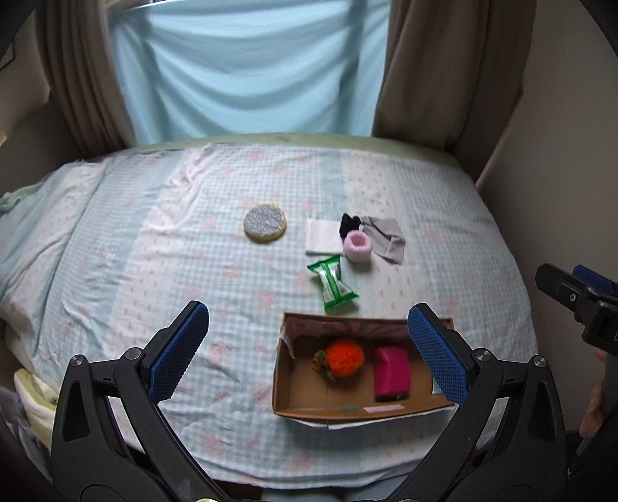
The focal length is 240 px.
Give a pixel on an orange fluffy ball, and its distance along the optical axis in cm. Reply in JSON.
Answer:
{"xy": [343, 356], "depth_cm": 36.1}

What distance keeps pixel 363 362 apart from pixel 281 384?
0.15 meters

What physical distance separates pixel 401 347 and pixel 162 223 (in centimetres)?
65.7

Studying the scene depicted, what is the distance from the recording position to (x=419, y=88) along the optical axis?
662 millimetres

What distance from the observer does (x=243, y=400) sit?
13.78 inches

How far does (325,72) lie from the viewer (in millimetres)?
815

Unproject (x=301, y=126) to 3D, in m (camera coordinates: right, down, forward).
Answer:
(-0.038, -0.516, 1.027)

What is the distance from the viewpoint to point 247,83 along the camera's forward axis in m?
0.83

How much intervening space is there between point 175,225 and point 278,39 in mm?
787

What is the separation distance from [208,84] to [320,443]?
4.067 feet

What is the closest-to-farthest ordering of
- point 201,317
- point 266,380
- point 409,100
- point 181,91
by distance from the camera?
point 201,317, point 266,380, point 409,100, point 181,91

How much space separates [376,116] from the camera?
2.738ft

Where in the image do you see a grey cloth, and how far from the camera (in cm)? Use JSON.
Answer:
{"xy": [386, 239], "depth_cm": 57.2}

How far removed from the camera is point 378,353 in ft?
1.25

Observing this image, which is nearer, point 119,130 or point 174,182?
point 174,182

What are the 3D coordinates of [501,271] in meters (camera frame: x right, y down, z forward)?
(0.550, 0.096, 0.517)

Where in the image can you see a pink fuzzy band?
(358,247)

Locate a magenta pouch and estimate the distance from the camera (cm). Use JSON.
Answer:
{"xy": [390, 372], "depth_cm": 35.0}

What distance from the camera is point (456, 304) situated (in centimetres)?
47.2

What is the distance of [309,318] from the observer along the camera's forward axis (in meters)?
0.37

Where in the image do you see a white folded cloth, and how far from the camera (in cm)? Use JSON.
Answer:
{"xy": [322, 236], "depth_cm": 56.9}

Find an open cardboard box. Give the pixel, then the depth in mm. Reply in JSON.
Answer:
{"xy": [286, 397], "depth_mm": 334}

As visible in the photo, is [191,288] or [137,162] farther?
[137,162]
